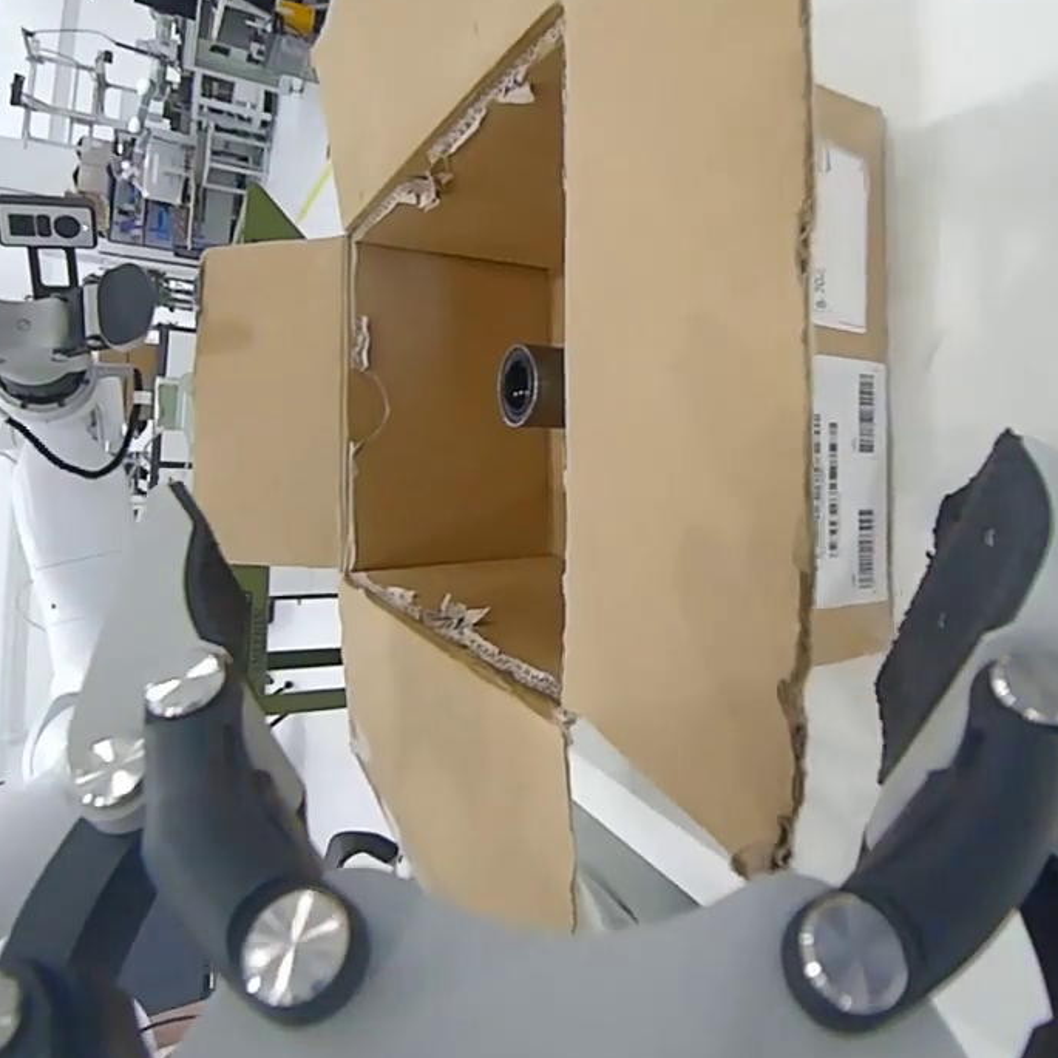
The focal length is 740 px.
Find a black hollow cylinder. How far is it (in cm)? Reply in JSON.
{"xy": [529, 373], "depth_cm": 45.3}
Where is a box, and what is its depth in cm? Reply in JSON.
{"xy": [584, 169], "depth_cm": 21.1}
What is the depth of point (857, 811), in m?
0.327
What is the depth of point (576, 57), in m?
0.214
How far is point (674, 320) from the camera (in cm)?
17.4
